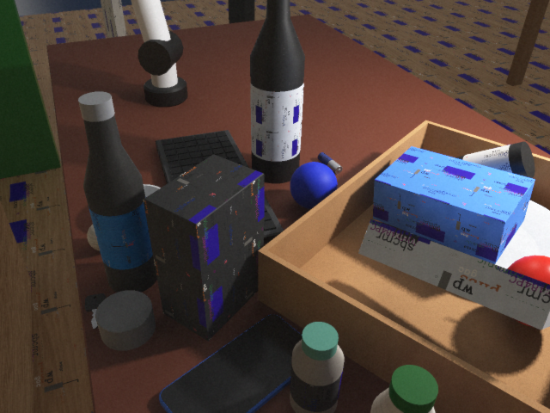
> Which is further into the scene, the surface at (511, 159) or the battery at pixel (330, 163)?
the battery at pixel (330, 163)
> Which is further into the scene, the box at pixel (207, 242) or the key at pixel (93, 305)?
the key
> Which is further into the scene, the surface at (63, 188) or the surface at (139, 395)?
the surface at (63, 188)
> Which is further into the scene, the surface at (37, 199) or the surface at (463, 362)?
the surface at (37, 199)
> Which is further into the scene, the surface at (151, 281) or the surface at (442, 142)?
the surface at (442, 142)
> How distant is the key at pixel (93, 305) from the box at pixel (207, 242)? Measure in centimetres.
19.3 centimeters
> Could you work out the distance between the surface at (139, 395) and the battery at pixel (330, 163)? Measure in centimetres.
46.1 centimeters
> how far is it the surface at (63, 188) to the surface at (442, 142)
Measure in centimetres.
178.3 centimeters
